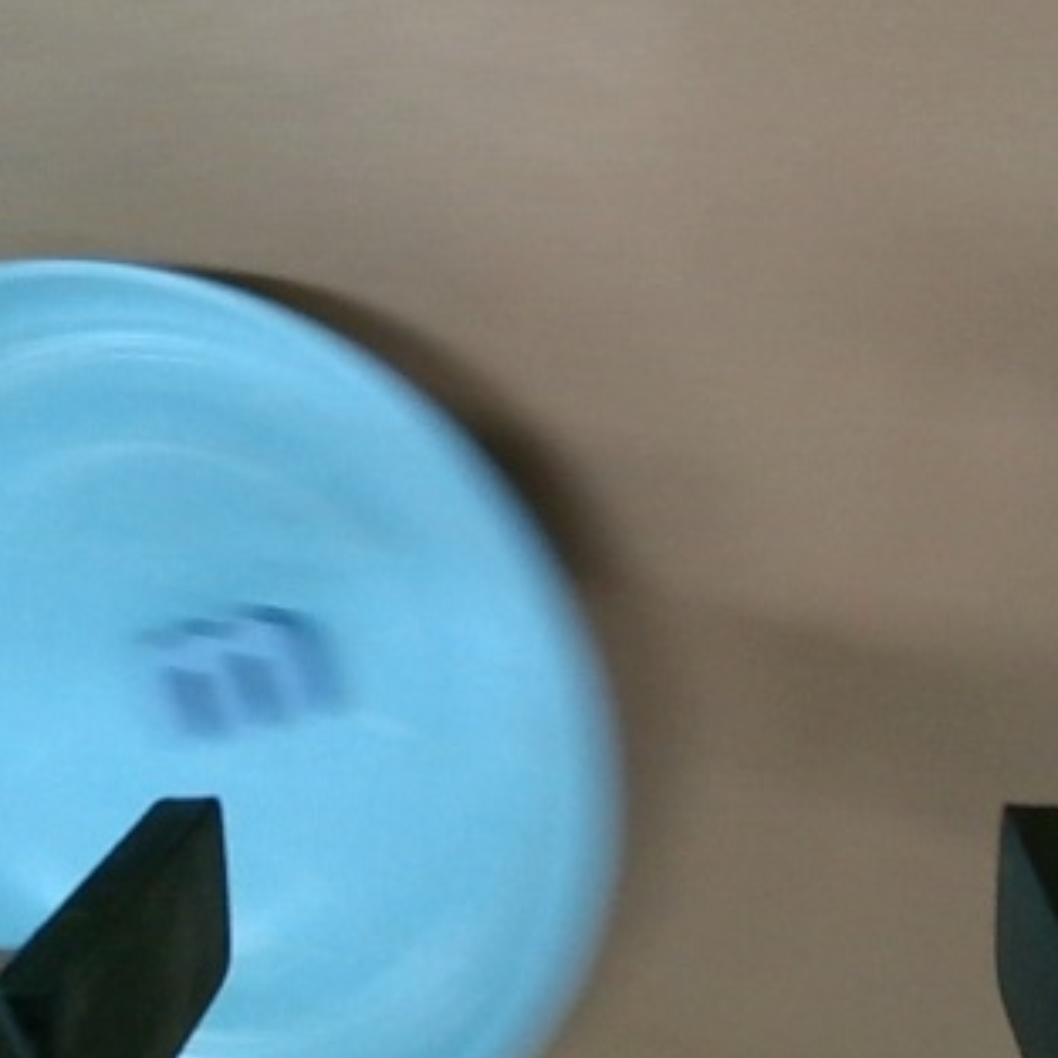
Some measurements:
width of the dark blue letter in scene: 24 mm
length (the dark blue letter): 38 mm
depth reading for the dark blue letter: 271 mm
